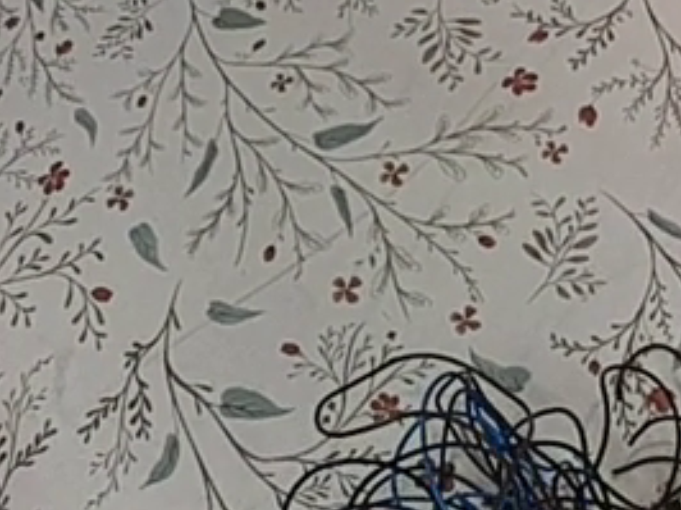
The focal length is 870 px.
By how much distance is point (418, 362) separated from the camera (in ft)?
1.18

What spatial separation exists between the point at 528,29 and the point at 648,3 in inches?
2.64

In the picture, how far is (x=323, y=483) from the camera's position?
1.128 feet

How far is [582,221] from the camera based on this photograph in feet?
1.23

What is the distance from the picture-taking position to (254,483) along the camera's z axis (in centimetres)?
35.0

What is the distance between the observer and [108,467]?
366mm

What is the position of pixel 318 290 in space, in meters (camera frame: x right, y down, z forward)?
(-0.010, 0.016, 0.387)

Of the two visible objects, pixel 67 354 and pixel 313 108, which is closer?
pixel 67 354

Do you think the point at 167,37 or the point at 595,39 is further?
the point at 167,37

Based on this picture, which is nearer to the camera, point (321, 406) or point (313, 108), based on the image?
point (321, 406)

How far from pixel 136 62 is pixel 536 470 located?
31.3 centimetres

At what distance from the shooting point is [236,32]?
476mm

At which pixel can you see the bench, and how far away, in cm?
(336, 19), 46.4 cm

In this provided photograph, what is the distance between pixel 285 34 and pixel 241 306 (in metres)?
0.16

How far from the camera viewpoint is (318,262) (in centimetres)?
39.4

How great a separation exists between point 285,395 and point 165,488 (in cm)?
6.5

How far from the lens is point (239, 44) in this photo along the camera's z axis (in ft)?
1.55

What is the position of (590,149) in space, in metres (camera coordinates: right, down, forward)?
(0.115, -0.047, 0.391)
